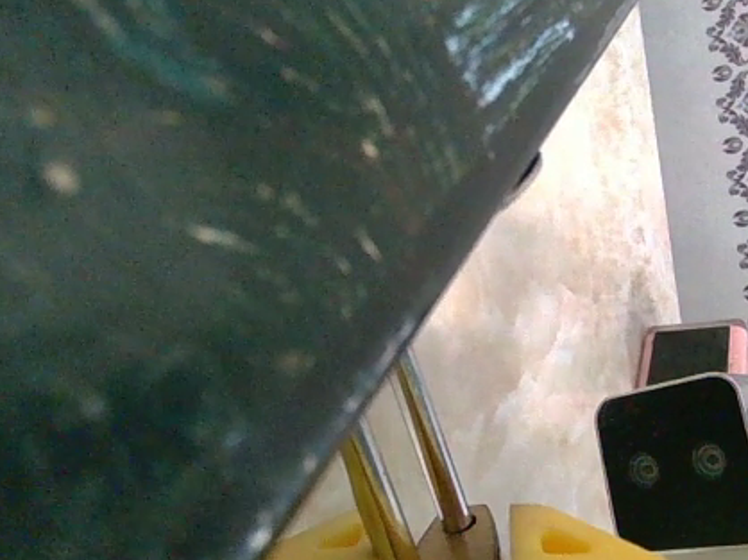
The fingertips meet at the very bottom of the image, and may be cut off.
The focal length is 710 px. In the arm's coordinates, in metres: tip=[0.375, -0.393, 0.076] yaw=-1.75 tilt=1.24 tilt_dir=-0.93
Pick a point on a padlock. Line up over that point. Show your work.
Padlock: pixel (469, 555)
Going straight down, the gripper lands at: (466, 543)
Gap right in the picture ≈ -0.006 m
Gap up in the picture ≈ -0.001 m
Picture right, in the arm's axes = (cos(yaw), sin(yaw)) = (cos(-1.75), sin(-1.75)) = (-0.178, -0.984)
Picture up, in the arm's axes = (-sin(yaw), cos(yaw)) = (0.984, -0.178)
Move = gap right · picture right + gap up · picture up = -0.006 · (-0.178, -0.984) + (-0.001) · (0.984, -0.178) = (0.000, 0.006) m
New position = tip + move = (0.375, -0.393) + (0.000, 0.006) = (0.375, -0.387) m
Distance to move = √(0.000² + 0.006²) = 0.006 m
Lined up before moving (within 0.02 m)? 0.006 < 0.02, so yes
